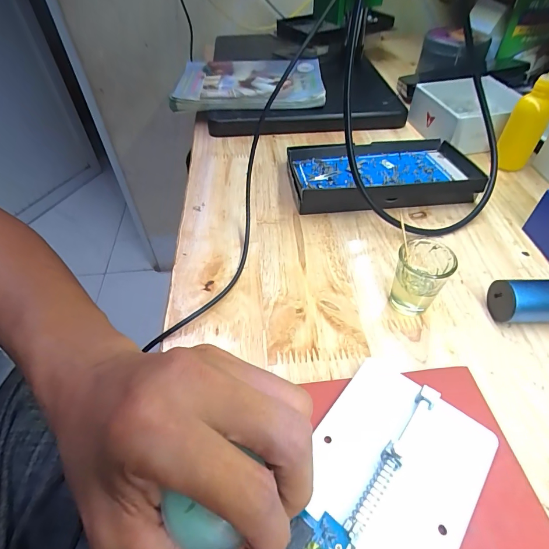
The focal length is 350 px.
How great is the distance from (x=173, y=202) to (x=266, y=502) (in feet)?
3.169

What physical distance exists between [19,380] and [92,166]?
56.15 inches

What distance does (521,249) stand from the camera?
299 millimetres

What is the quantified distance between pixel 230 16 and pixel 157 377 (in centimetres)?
68.2

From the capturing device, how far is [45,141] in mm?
1423

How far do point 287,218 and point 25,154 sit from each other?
154.6 centimetres

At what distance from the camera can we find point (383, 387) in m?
0.213

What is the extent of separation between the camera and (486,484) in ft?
0.582

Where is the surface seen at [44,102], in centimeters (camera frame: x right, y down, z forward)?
(-88.0, -65.7, 134.6)

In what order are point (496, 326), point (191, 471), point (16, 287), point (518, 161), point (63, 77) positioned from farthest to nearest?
1. point (63, 77)
2. point (518, 161)
3. point (496, 326)
4. point (16, 287)
5. point (191, 471)

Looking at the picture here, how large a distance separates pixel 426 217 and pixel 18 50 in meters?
1.523

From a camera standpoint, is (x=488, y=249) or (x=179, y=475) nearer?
(x=179, y=475)

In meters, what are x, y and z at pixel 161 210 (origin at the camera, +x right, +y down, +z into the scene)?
(-0.332, -0.187, 1.030)

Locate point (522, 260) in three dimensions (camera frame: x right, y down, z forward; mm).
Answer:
(205, -11, 291)

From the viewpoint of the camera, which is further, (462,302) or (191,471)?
(462,302)

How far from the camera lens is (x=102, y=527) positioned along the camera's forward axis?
0.420 ft

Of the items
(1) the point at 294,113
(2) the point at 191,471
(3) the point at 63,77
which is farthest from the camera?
(3) the point at 63,77

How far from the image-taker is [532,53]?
1.519ft

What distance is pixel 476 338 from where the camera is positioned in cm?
24.5

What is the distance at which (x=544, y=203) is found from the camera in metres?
0.292

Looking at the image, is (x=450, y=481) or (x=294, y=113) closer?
(x=450, y=481)

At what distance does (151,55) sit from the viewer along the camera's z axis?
756mm

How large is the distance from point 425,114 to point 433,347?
0.296 metres
